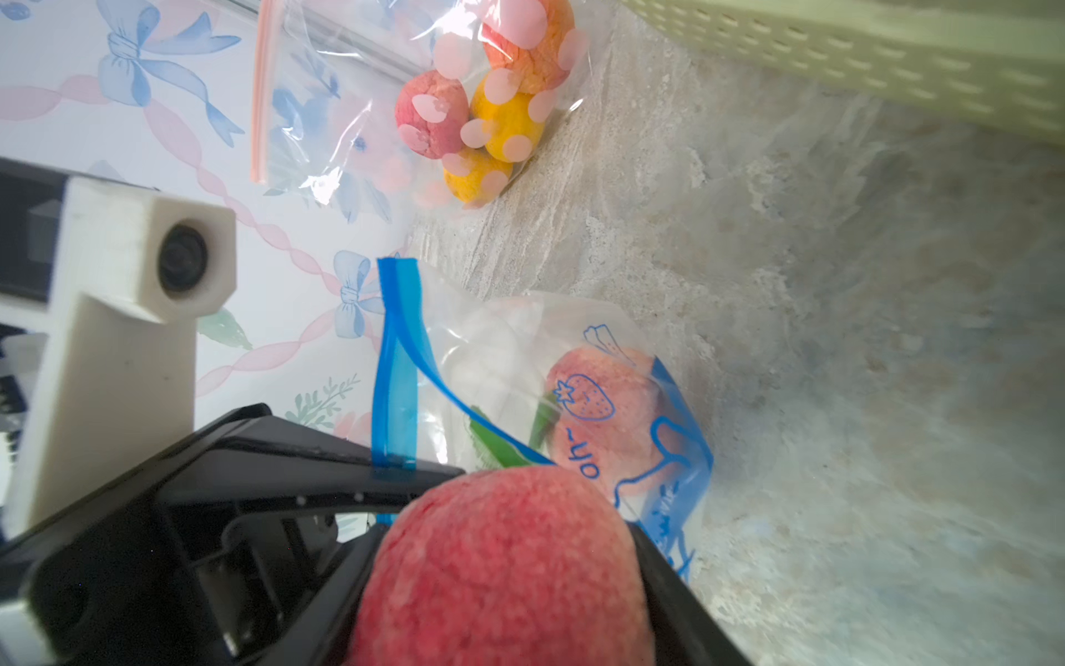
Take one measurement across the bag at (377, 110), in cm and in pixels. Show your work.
Physical size ≈ 24.8 cm
Edge pixels: (253, 110), (571, 110)
Size in pixels = 571 − 253 = 318 px
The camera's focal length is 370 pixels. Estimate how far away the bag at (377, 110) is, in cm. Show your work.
Depth = focal length × physical size ÷ size in pixels = 370 × 24.8 ÷ 318 = 28.9 cm
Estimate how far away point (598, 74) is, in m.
0.290
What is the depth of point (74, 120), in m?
0.442
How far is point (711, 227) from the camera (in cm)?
20.3
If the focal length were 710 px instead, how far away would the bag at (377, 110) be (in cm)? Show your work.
Depth = focal length × physical size ÷ size in pixels = 710 × 24.8 ÷ 318 = 55.4 cm
